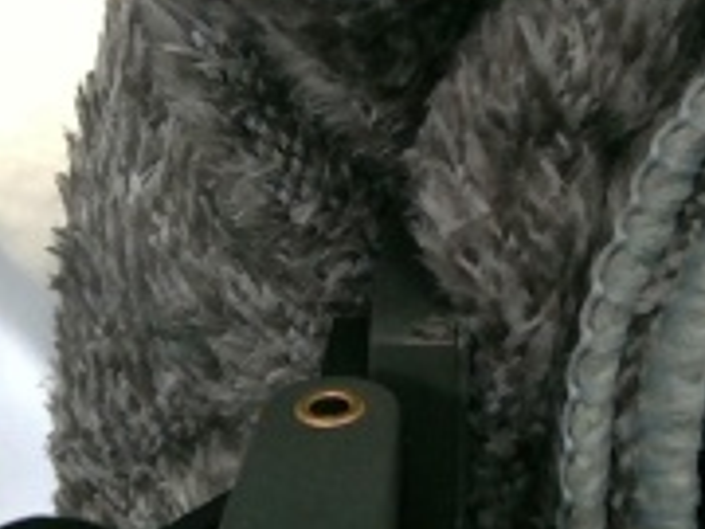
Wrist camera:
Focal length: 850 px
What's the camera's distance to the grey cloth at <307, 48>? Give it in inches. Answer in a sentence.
The grey cloth at <307, 48> has a depth from the camera of 3 inches.
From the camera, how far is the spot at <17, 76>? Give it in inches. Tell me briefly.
The spot at <17, 76> sits 8 inches from the camera.
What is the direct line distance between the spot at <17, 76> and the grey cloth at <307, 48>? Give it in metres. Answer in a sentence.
A string stretched from the spot at <17, 76> to the grey cloth at <307, 48> would measure 0.13 metres.
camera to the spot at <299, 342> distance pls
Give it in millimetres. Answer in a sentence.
From the lens, the spot at <299, 342> is about 102 millimetres away.
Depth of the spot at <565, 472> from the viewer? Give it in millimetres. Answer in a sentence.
The spot at <565, 472> appears at a camera distance of 75 millimetres.
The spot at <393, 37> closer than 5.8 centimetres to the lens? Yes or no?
No.
